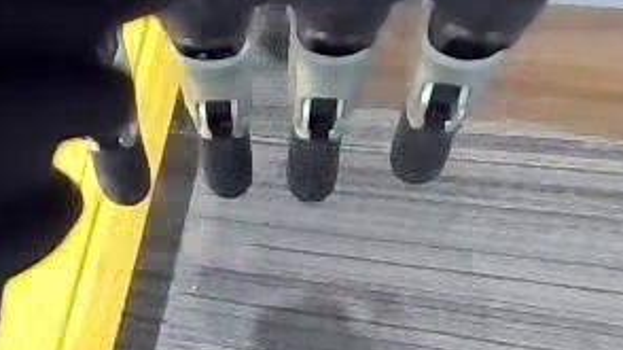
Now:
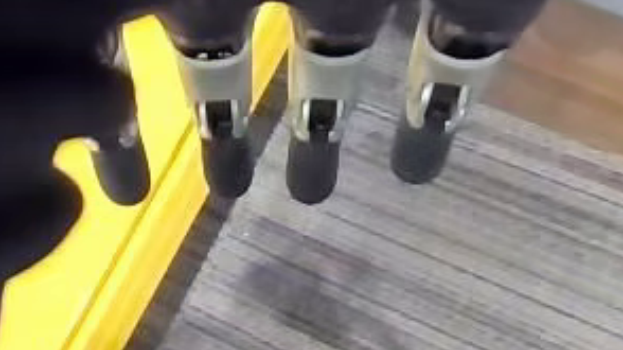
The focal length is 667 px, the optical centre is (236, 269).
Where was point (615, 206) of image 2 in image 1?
[519, 168]
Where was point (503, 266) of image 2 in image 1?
[434, 250]
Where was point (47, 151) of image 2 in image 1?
on the gripper
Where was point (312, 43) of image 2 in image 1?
on the gripper
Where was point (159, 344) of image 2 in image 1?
out of view
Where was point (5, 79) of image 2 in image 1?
on the gripper
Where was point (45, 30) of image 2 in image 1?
on the gripper
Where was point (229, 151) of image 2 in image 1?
on the gripper
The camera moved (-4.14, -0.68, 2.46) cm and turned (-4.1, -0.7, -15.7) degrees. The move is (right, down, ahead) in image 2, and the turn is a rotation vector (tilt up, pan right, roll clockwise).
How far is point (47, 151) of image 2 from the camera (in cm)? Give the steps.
Same point in image 1: it moves with the camera, so can't triangulate
Depth by eye ≈ 6.9 cm
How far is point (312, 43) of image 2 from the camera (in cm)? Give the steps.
Same point in image 1: it moves with the camera, so can't triangulate
Depth by eye ≈ 12.5 cm
